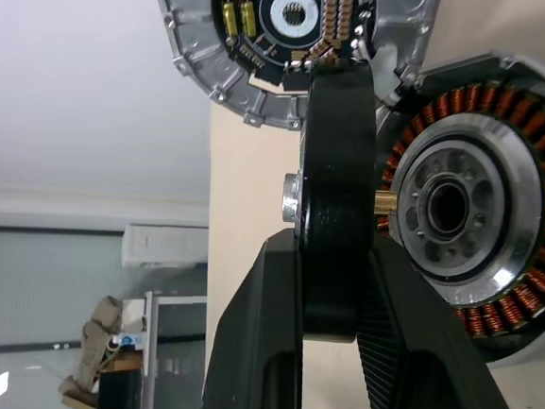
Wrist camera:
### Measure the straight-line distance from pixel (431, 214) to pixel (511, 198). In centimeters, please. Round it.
approx. 3 cm

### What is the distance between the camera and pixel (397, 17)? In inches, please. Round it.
approx. 5 in

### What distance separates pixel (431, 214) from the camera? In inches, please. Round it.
approx. 5 in

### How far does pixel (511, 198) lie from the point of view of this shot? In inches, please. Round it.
approx. 4 in

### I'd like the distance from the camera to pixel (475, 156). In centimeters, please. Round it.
approx. 11 cm

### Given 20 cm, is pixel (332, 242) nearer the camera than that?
yes

